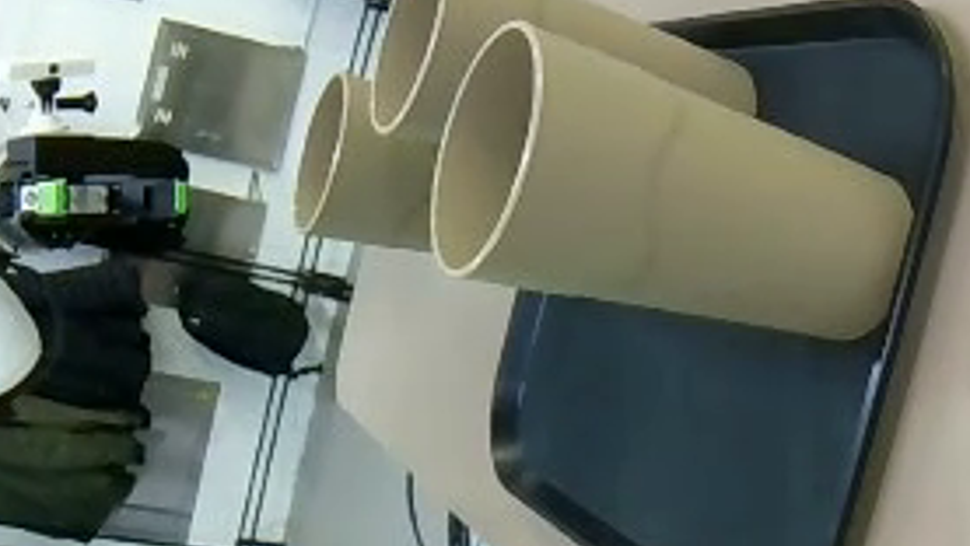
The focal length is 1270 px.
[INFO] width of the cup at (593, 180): 71 mm
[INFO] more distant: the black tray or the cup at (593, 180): the black tray
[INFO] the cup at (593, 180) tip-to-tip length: 168 mm
